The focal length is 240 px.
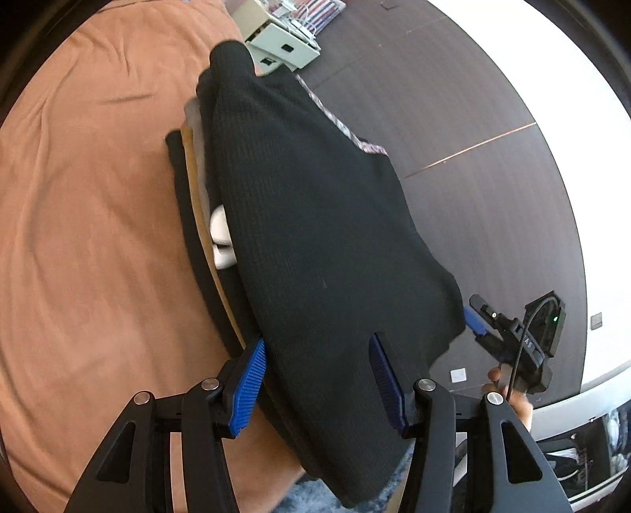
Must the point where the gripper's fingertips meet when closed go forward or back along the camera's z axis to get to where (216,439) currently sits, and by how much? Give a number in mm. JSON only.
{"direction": "back", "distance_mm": 78}

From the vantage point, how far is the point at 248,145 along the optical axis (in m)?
0.109

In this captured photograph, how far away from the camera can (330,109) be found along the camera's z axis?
102.9cm

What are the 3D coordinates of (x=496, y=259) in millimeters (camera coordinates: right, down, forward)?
(753, -60, 825)

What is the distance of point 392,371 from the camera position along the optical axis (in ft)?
0.263

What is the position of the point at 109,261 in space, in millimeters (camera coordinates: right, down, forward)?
(-135, -8, 115)

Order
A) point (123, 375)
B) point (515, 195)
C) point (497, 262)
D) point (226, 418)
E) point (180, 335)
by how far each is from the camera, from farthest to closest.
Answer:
point (497, 262), point (515, 195), point (180, 335), point (123, 375), point (226, 418)

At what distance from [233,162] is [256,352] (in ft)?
0.292

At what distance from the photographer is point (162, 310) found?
0.138m

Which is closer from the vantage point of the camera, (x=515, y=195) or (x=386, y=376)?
(x=386, y=376)

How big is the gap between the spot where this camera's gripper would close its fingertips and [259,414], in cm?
10.2

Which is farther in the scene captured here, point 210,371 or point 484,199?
point 484,199

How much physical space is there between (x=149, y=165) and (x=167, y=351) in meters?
0.146

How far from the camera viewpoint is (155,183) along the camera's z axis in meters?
0.153

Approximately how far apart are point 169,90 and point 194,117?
151mm

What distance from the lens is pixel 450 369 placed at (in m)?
1.048

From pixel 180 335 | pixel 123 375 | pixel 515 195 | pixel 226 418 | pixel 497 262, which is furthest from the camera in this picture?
pixel 497 262

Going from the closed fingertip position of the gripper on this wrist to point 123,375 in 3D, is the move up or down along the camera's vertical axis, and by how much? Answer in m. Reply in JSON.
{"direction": "down", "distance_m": 0.028}

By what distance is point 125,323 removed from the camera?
115 millimetres

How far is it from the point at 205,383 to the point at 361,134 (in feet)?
3.859

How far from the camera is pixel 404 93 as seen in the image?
82.0 cm

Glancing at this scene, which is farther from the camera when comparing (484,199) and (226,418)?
(484,199)

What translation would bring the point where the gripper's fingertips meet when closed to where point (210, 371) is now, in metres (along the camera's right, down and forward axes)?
(-0.077, 0.036, 0.023)

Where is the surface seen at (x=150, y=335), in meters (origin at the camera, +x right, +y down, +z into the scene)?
(-0.108, 0.040, 0.127)

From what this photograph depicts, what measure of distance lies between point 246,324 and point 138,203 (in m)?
0.127

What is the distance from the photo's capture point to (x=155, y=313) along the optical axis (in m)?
0.134

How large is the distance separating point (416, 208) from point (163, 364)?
1050mm
